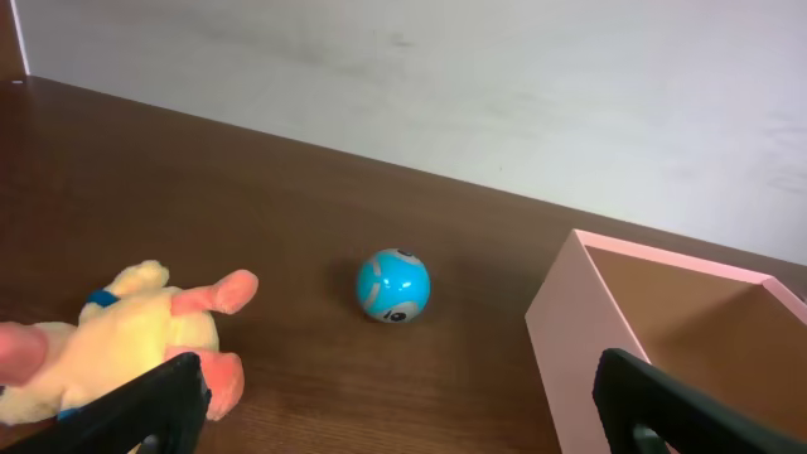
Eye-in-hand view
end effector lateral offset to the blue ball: left 8 mm
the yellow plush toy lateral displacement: left 143 mm
